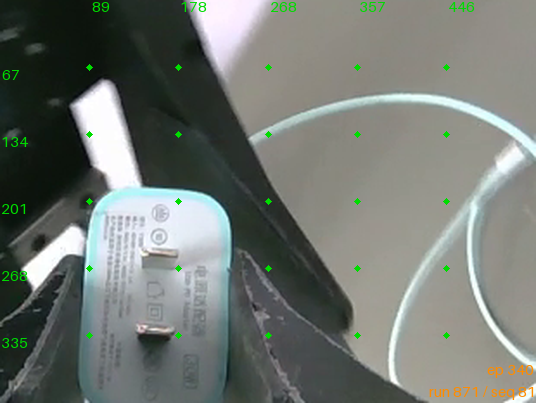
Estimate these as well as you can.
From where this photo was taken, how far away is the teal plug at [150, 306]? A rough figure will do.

4 inches

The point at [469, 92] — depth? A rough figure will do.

18 inches

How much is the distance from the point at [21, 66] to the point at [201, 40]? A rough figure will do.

2 inches

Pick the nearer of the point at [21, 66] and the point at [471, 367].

the point at [21, 66]

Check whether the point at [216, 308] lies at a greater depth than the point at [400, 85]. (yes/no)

no

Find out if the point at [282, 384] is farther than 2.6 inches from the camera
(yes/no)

yes

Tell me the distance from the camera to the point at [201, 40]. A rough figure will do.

7 inches

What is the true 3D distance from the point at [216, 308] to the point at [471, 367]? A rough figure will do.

12 inches

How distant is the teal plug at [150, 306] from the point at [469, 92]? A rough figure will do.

16 inches

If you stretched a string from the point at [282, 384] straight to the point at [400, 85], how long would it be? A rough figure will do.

18 inches

